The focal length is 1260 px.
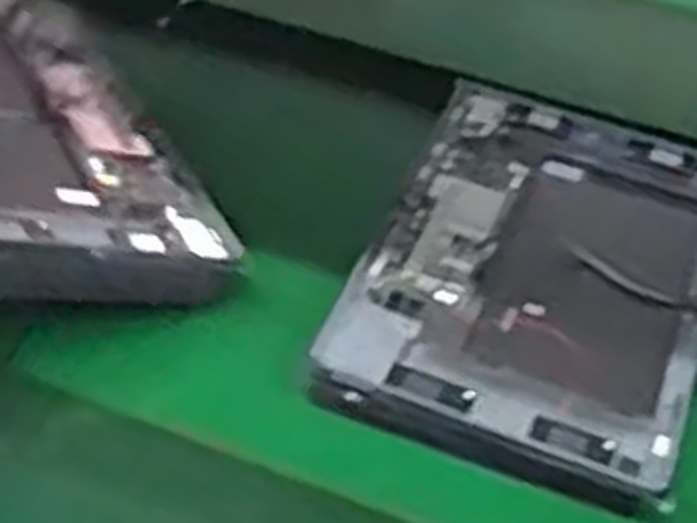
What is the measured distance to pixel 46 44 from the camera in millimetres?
713

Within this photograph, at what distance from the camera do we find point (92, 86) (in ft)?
2.273

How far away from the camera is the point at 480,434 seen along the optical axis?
56.3cm

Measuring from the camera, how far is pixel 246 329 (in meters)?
0.589

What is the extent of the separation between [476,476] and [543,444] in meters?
0.034

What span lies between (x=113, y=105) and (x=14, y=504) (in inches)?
9.74

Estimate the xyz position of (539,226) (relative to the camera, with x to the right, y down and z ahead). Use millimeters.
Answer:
(100, -19, 667)

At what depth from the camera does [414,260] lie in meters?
0.630

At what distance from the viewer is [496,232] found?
2.165ft

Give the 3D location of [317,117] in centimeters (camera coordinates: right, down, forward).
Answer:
(-1.8, -8.4, 73.5)

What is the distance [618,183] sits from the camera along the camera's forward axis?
2.303ft

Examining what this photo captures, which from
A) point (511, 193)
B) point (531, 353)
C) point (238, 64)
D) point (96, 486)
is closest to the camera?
point (96, 486)

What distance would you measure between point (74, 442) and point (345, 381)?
122mm

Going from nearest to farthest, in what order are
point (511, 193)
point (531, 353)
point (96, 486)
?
point (96, 486) < point (531, 353) < point (511, 193)

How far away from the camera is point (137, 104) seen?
69.9 centimetres

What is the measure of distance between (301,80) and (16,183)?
22.7 centimetres

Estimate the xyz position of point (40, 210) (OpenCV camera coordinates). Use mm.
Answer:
(-139, -23, 564)

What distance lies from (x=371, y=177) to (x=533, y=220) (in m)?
0.097

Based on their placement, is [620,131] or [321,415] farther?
[620,131]

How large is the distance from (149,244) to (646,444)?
9.45 inches

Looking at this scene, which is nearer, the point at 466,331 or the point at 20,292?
the point at 20,292

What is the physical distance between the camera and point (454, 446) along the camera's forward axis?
1.838 ft

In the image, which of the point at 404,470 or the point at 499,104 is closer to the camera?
the point at 404,470
